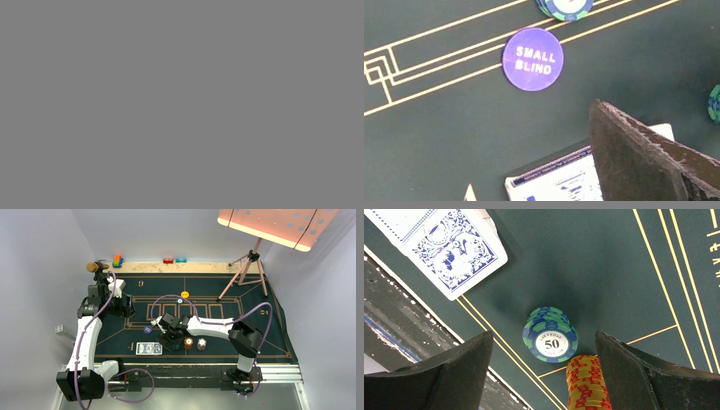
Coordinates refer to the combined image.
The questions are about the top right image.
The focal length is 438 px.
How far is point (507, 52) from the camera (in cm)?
32.2
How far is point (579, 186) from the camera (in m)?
0.33
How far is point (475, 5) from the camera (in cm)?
31.8
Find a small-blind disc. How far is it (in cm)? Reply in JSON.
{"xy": [533, 58], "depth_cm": 32.7}
